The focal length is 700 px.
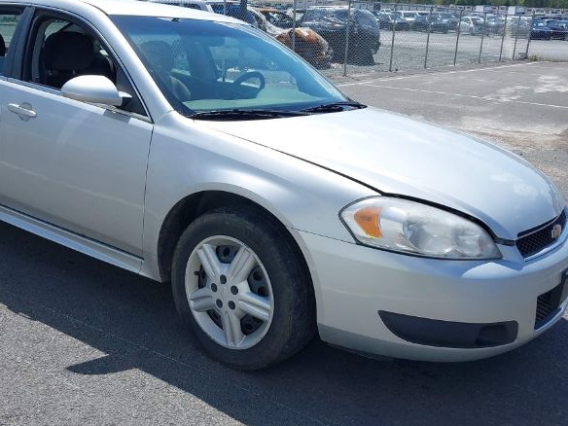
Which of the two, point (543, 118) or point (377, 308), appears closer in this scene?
point (377, 308)

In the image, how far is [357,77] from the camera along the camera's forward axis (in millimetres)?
16309

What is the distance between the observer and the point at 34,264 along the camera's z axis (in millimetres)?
4151

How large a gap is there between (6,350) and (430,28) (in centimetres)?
1856

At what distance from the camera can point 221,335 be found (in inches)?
125

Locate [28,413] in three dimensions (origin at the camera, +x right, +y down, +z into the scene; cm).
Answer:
(-99, 78, 269)

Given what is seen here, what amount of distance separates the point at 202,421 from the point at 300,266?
724mm

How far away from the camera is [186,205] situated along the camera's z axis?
3211 millimetres

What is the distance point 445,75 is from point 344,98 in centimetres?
1540

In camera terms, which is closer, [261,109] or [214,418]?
[214,418]

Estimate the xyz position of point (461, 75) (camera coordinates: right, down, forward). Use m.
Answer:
(4.80, -3.74, 19.15)

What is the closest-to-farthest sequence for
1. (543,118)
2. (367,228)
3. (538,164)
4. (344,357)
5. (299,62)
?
(367,228) → (344,357) → (299,62) → (538,164) → (543,118)

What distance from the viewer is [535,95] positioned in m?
15.2

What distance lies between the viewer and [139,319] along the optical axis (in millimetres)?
3567

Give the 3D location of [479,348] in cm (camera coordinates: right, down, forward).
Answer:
(76, 53, 280)

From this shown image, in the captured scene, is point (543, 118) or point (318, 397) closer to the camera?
point (318, 397)

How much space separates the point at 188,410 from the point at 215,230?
0.76 meters

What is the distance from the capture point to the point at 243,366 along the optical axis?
308 centimetres

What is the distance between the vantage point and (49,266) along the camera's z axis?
4.14 m

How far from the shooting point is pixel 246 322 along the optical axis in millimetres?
3107

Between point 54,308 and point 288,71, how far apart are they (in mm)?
1937

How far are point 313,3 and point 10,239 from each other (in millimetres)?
12657

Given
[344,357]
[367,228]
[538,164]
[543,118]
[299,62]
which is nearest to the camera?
[367,228]
